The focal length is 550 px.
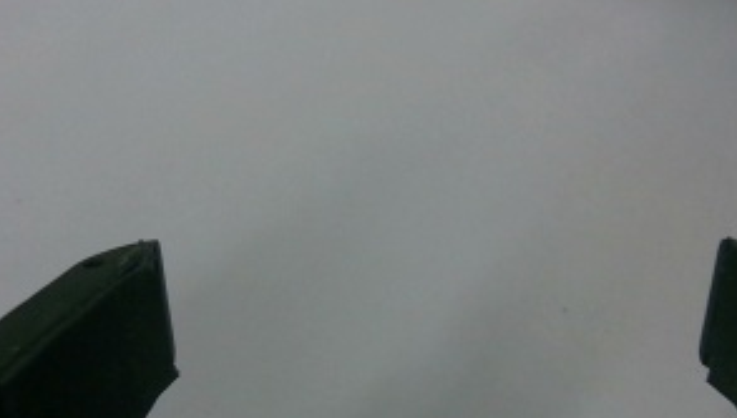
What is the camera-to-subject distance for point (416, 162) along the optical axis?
0.747 feet

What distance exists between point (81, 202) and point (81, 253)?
0.084 ft

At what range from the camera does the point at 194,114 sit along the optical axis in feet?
0.836

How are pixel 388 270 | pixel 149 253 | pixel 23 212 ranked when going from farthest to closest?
pixel 23 212
pixel 388 270
pixel 149 253

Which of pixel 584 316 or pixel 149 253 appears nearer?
pixel 149 253

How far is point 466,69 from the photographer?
0.851 ft

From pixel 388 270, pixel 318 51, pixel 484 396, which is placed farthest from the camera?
pixel 318 51

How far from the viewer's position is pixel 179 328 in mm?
192

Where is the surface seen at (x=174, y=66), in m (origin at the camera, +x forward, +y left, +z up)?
(0.277, 0.096, 0.071)

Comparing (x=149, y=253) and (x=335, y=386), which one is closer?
(x=149, y=253)

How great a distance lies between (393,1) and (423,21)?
25 mm

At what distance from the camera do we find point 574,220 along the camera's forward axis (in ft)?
0.670

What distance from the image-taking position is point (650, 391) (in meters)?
0.165

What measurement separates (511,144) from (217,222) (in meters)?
0.125

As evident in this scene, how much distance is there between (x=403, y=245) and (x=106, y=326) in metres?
0.141

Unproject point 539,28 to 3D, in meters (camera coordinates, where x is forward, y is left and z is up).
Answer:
(0.273, -0.086, 0.091)

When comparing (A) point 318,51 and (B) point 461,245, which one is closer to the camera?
(B) point 461,245

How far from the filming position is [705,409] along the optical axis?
0.160 m

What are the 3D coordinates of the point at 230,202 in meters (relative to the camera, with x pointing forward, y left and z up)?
(0.223, 0.055, 0.002)

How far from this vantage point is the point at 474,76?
10.07 inches

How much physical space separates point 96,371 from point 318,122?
0.611 feet

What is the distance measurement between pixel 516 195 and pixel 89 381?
0.174 meters

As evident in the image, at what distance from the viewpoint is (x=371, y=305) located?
0.627 ft
